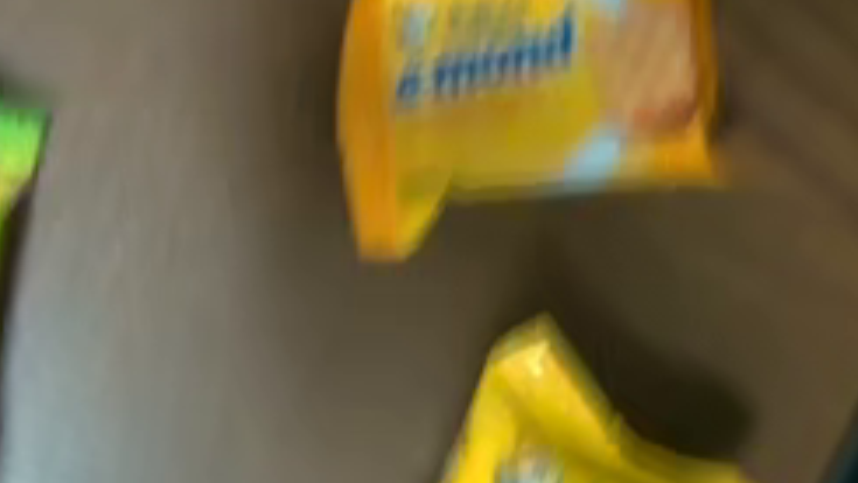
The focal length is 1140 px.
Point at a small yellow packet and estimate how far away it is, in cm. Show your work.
Position in the image: (534, 33)
Edge pixels: (341, 81), (713, 40)
Apparent span = sqrt((713 - 341)^2 + (81 - 40)^2) = 374 px
Physical span ≈ 6.9 cm
Distance = focal length * physical span / apparent span = 1140 * 6.9 / 374 = 21.0 cm
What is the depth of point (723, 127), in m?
0.239
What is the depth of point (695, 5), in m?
0.209
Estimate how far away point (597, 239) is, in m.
0.235
